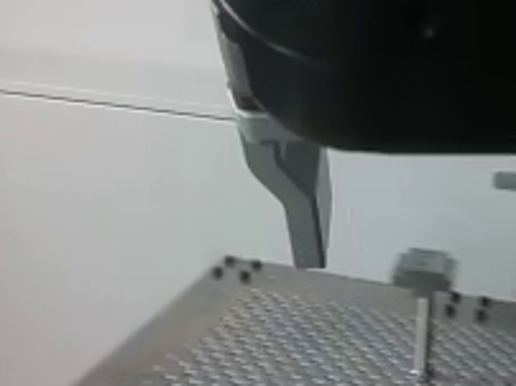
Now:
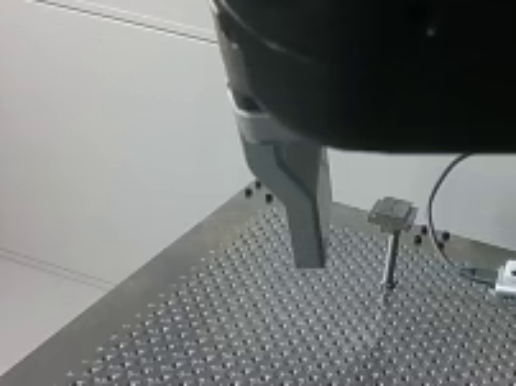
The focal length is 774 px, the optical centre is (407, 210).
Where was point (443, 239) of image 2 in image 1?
[482, 306]
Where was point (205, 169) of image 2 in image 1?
[169, 264]
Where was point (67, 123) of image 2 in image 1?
[4, 227]
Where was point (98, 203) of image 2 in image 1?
[45, 317]
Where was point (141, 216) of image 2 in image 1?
[97, 327]
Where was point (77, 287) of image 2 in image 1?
out of view
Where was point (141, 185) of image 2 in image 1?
[95, 290]
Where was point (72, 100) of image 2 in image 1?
[8, 199]
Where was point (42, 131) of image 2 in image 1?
out of view
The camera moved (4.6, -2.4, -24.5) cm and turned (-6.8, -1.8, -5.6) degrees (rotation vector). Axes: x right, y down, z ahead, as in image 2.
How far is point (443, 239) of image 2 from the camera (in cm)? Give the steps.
Match in image 1: (482, 306)
Lens distortion: small
With the camera's turn undone = (482, 306) rotated by (6.8, 1.8, 5.6) degrees = (501, 222)
Parallax in x = 501 - 443 = 58 px
Pixels from centre = 501 - 407 = 94 px
Depth = (focal length * move right - pixels from centre * move ahead) / parallax = (774 * 4.6 - 94 * (-24.5)) / 58 = (3560.4 - (-2303)) / 58 = 5863.4 / 58 = 101.1 cm
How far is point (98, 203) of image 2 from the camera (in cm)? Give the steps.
Match in image 1: (45, 317)
Lens distortion: small
With the camera's turn undone = (45, 317) rotated by (6.8, 1.8, 5.6) degrees = (72, 190)
Parallax in x = 72 - 98 = -26 px
Pixels from centre = 72 - 407 = -335 px
Depth = (focal length * move right - pixels from centre * move ahead) / parallax = (774 * 4.6 - (-335) * (-24.5)) / (-26) = (3560.4 - 8207.5) / (-26) = -4647.1 / (-26) = 178.7 cm
